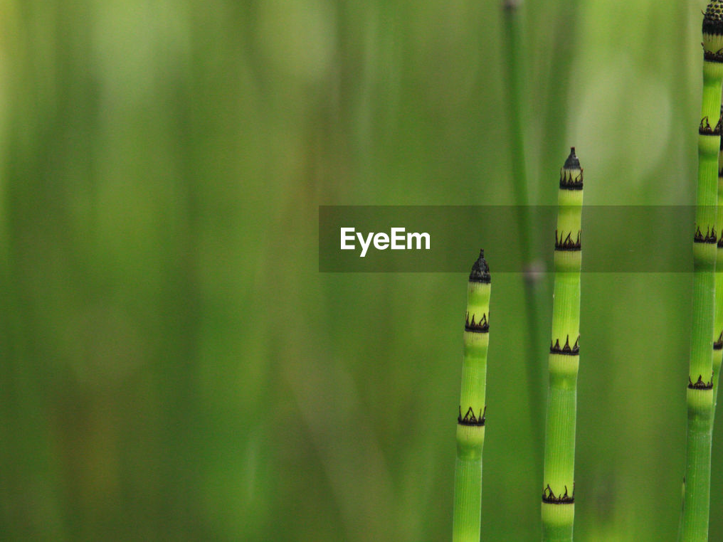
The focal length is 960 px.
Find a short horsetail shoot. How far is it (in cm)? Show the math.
Pixel: (563, 362)
Opposite edges: (558, 539), (574, 149)
Size in pixels = √((574 - 558)² + (539 - 149)²) = 390 px
Physical size ≈ 10.0 cm
Depth = focal length · physical size / size in pixels = 960 · 10.0 / 390 = 24.6 cm
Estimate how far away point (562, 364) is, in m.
0.244
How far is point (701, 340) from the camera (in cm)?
25.1
